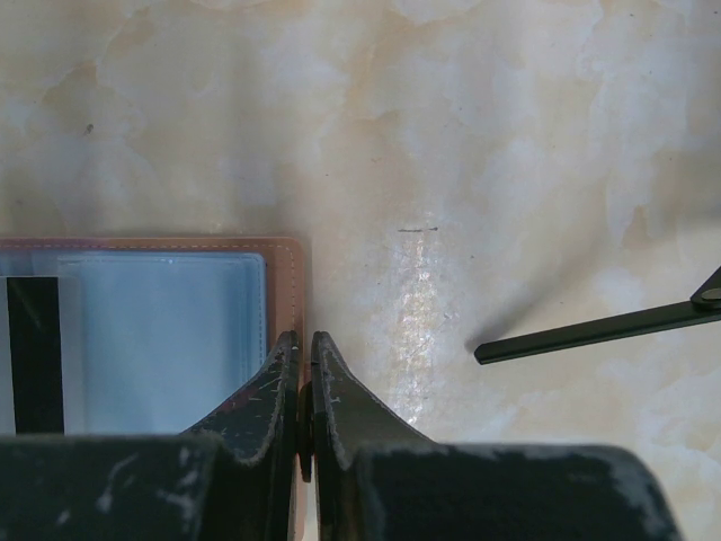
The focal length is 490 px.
[request] Need depth of the surface at (532, 124) from the camera. Report lengths in m. Leave out the unit.
[reply] 0.156
[request] Find the distance between the surface at (548, 406) and the camera. Report lengths in m. Leave out the unit.
[reply] 0.174
[request] Tell me the depth offset from the surface at (269, 414) to the surface at (55, 62). Report lengths in m. Leave out the unit.
[reply] 0.052
[request] what depth is the surface at (219, 23) at
Report lengths in m. Leave out the unit.
[reply] 0.139
[request] Tell me how far into the scene the surface at (350, 230) sits, measured from the camera. Report lengths in m. Leave out the unit.
[reply] 0.154
[request] Please tell me the depth of the surface at (54, 130) as seen from the camera. Report lengths in m. Leave out the unit.
[reply] 0.137
